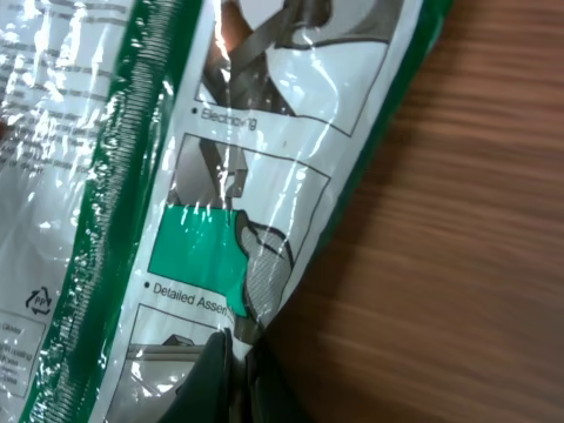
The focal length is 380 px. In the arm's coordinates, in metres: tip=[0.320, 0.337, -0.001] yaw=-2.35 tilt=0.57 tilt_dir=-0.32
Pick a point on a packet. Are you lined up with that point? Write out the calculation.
Packet: at (193, 111)
Going straight down, the gripper lands at: (246, 341)
Gap right in the picture ≈ -0.011 m
Gap up in the picture ≈ 0.059 m
Picture right, in the arm's axes = (cos(yaw), sin(yaw)) = (cos(-2.35), sin(-2.35)) = (-0.703, -0.711)
Picture up, in the arm's axes = (-sin(yaw), cos(yaw)) = (0.711, -0.703)
Move = gap right · picture right + gap up · picture up = -0.011 · (-0.703, -0.711) + 0.059 · (0.711, -0.703) = (0.050, -0.034) m
Goal = tip + move = (0.320, 0.337) + (0.050, -0.034) = (0.370, 0.303) m
Distance to move = √(0.050² + (-0.034)²) = 0.060 m
Lined up (within 0.02 m)? 0.060 ≥ 0.02, so no
